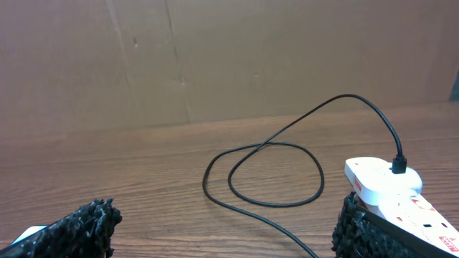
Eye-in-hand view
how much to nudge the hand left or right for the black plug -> Around 20.5 centimeters to the right.
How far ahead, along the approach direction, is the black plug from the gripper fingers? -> That'd be 16.4 centimeters.
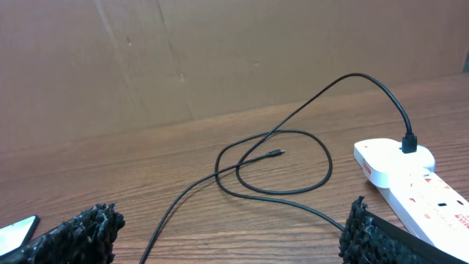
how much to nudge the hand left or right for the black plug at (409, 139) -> Around 20.0 centimeters to the right.
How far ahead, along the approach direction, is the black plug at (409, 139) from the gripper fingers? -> That'd be 16.9 centimeters.
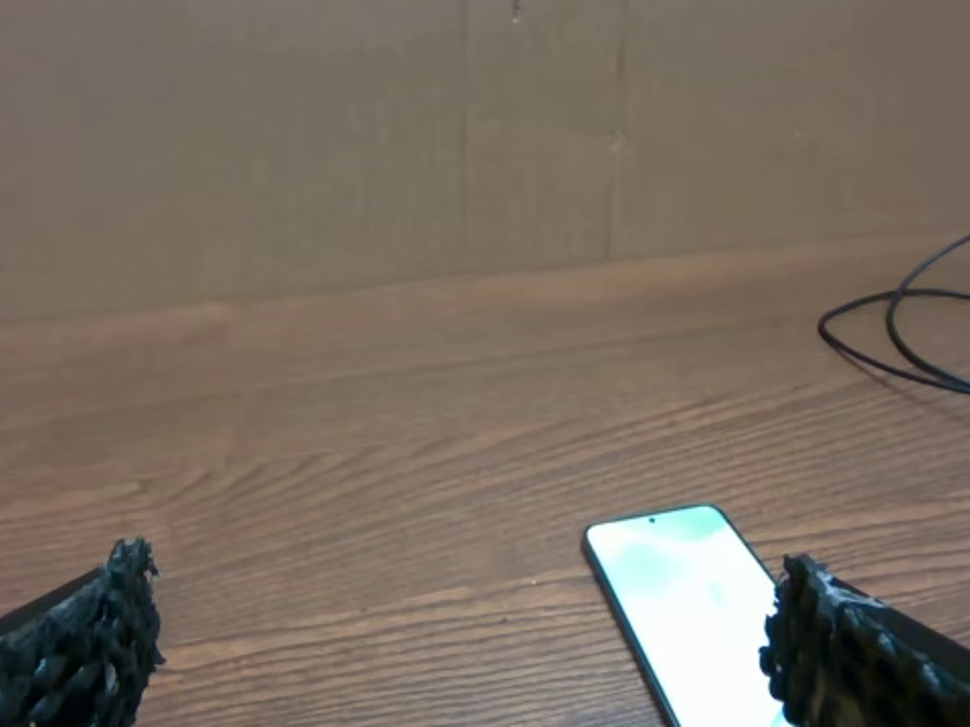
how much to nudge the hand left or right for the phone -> Around 9.8 centimeters to the right.
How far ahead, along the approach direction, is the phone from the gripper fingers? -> That'd be 15.6 centimeters.
